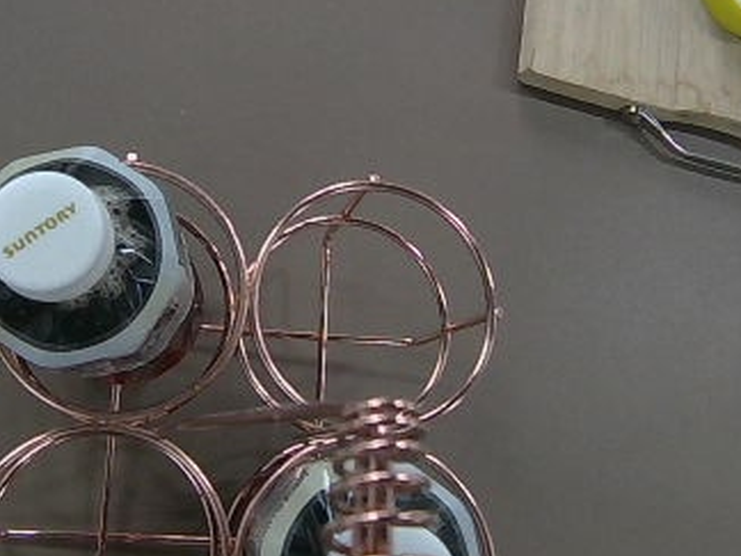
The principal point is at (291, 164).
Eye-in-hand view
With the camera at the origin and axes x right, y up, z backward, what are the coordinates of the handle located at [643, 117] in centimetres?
(18.7, 2.5, -56.6)

